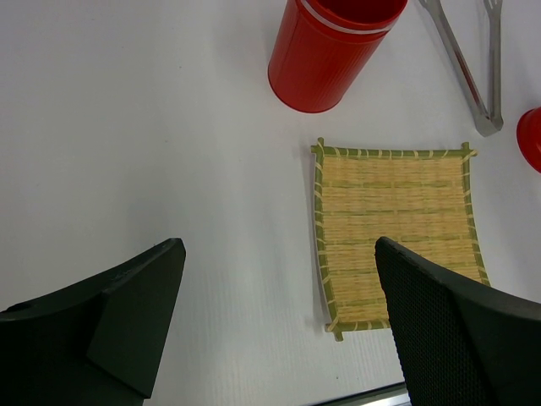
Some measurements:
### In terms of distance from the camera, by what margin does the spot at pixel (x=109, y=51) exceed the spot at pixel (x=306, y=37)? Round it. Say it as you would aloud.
eight centimetres

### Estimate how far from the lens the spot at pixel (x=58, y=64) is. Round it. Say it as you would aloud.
thirty-seven centimetres

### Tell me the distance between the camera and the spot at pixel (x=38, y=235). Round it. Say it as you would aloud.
thirty-three centimetres

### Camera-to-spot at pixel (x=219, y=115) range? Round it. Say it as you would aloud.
forty centimetres

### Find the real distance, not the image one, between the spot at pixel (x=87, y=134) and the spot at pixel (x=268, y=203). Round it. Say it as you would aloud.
twenty-one centimetres

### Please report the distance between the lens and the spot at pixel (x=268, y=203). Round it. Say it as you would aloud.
thirty-eight centimetres

